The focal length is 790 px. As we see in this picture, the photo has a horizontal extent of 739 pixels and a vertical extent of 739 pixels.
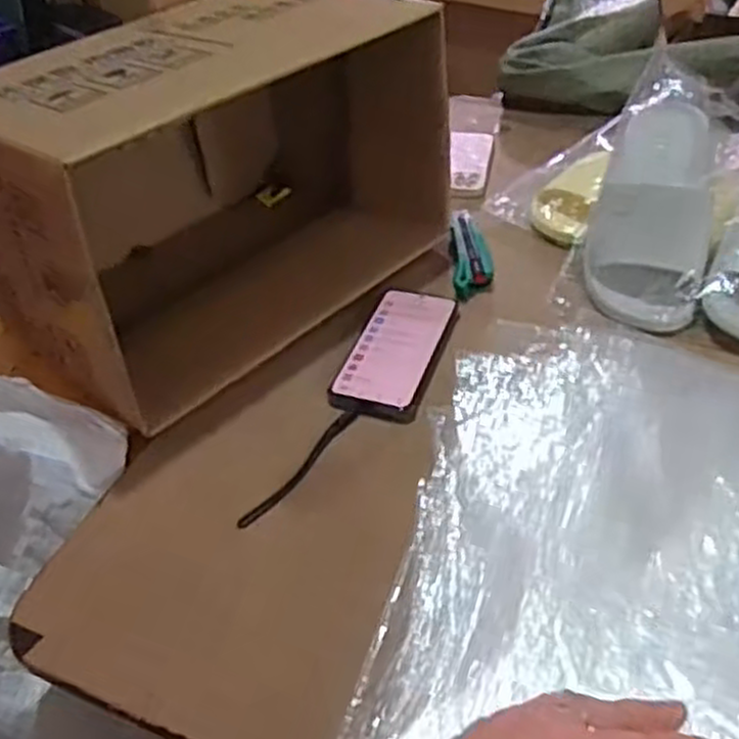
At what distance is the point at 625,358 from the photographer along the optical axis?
0.597 m

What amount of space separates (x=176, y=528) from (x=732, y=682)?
374 millimetres

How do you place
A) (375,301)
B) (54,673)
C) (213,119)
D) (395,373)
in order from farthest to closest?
(213,119) > (375,301) > (395,373) > (54,673)

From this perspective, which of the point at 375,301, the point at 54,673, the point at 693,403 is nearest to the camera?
the point at 54,673

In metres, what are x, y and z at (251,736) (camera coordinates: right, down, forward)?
(-0.073, 0.226, 0.498)

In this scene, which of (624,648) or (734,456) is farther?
(734,456)

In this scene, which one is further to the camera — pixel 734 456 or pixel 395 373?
pixel 395 373

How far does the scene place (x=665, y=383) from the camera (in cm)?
58.5

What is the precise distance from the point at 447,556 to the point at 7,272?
470 millimetres

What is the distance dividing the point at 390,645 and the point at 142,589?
0.186 m

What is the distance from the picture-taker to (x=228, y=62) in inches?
25.58

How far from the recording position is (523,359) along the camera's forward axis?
0.590m

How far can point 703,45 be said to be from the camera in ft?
3.968

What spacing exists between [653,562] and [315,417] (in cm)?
28.8

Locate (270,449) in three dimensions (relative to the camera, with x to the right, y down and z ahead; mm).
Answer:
(-82, 65, 648)

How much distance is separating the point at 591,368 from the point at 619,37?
828 mm

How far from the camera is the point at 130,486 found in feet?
2.049

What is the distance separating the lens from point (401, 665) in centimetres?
46.7

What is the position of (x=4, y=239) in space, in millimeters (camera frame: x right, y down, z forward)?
(-316, -113, 666)

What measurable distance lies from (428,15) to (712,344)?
0.411 meters

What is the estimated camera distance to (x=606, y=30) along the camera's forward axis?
118.8cm

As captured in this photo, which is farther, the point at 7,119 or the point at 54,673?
the point at 7,119

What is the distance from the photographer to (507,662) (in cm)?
46.3
